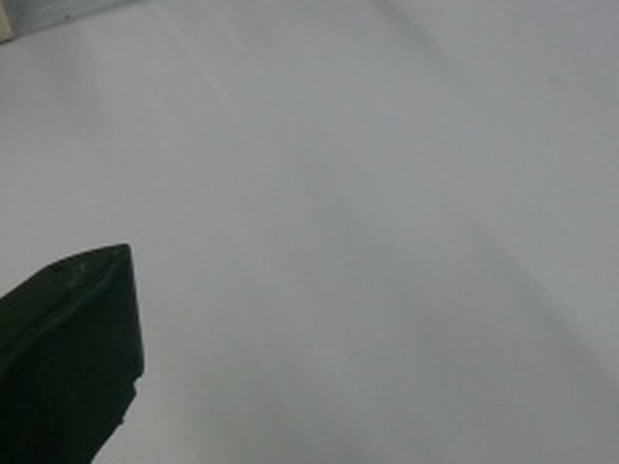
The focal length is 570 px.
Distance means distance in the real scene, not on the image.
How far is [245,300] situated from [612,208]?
0.160 metres

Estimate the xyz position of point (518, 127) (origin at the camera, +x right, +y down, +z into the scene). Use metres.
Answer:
(0.097, -0.049, 0.257)

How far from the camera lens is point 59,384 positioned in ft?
0.226

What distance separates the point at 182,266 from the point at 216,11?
0.471 feet

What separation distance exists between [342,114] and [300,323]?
102mm

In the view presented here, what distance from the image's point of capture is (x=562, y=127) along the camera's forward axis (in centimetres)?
25.8

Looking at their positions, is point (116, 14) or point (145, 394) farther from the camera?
point (116, 14)

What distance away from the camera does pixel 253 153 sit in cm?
24.6

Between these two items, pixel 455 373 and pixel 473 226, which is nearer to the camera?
pixel 455 373

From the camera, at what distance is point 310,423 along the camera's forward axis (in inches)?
7.46

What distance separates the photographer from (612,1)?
1.009ft

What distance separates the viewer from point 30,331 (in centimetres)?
6.5

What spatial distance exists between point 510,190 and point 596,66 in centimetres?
10.0

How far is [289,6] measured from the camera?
29.6cm

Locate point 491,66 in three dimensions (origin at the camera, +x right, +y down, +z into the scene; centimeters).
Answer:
(9.1, -8.3, 27.7)

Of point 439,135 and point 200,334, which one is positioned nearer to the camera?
point 200,334

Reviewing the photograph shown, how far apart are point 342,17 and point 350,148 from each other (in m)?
0.086

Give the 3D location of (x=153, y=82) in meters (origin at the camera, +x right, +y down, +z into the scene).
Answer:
(-0.070, -0.068, 0.266)

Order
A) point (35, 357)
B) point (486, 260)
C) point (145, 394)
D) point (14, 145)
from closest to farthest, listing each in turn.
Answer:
point (35, 357)
point (145, 394)
point (486, 260)
point (14, 145)

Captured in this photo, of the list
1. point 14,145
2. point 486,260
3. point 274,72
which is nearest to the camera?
point 486,260

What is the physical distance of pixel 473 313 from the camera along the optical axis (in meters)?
0.210

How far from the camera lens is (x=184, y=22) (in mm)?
287

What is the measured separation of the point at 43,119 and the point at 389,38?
0.164m
